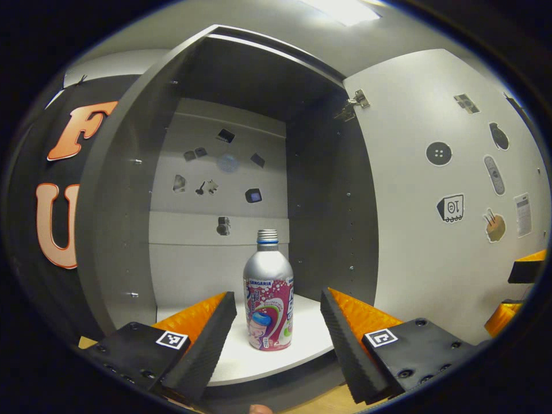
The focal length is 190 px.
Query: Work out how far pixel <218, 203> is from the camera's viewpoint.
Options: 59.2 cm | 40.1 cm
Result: 40.1 cm
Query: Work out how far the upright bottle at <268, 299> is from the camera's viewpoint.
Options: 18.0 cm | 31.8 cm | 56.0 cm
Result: 18.0 cm
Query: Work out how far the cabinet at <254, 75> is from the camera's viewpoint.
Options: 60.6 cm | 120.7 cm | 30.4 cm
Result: 30.4 cm
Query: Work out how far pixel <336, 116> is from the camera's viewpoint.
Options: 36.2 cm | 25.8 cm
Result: 36.2 cm
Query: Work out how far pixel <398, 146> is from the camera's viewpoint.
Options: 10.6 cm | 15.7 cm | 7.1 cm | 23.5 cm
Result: 23.5 cm
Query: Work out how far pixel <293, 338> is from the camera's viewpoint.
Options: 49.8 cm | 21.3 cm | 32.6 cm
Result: 21.3 cm
